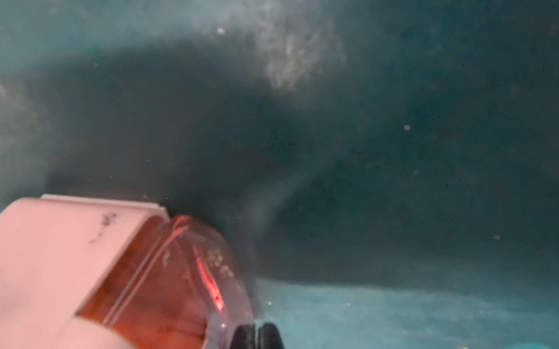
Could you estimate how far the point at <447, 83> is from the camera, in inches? 2.5 inches
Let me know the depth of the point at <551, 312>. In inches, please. 3.5 inches
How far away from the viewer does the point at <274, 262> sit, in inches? 4.1 inches
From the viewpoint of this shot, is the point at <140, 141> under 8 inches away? yes
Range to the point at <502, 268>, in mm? 85 millimeters
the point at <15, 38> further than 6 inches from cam no
